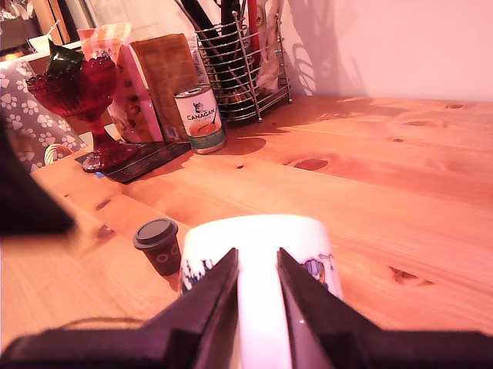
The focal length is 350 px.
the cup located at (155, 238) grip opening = 30 mm
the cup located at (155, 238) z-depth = 274 mm
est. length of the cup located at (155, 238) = 46 mm
